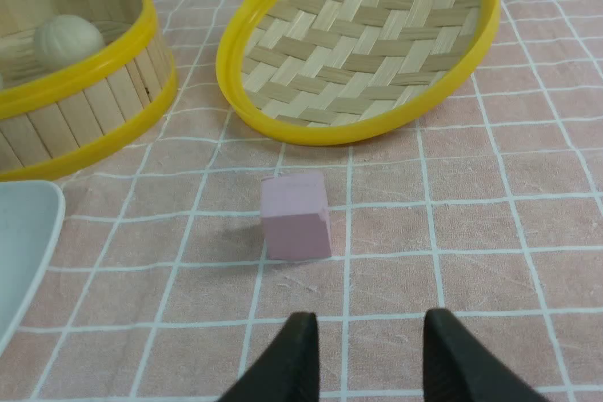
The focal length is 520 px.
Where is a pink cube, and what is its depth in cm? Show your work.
Position in the image: (295, 216)
Endpoints: (290, 174), (298, 260)
Span in the image = √((298 - 290)² + (260 - 174)²) = 86 px
True span ≈ 4.8 cm
Distance = focal length · true span / span in the image = 520 · 4.8 / 86 = 29.0 cm
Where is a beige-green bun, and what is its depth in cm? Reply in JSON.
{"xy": [68, 32], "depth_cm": 39.2}
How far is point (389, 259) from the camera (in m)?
0.285
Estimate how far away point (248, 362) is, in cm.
24.7
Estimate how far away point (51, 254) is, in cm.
28.2
